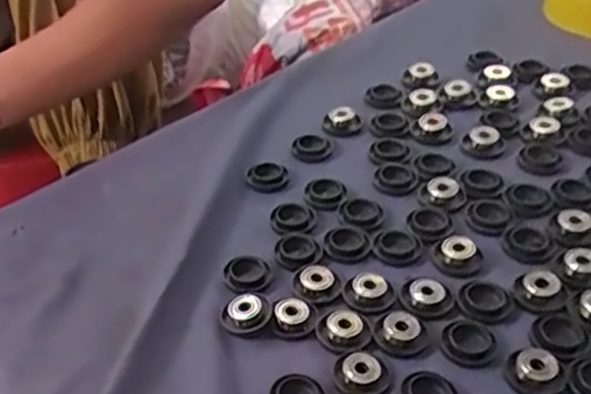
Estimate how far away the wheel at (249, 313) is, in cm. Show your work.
Edges: (221, 314), (270, 314)
True span ≈ 3.1 cm
Apparent span = 270 - 221 = 49 px
Focal length ≈ 730 px
Distance from the camera = focal length * true span / apparent span = 730 * 3.1 / 49 = 46.2 cm
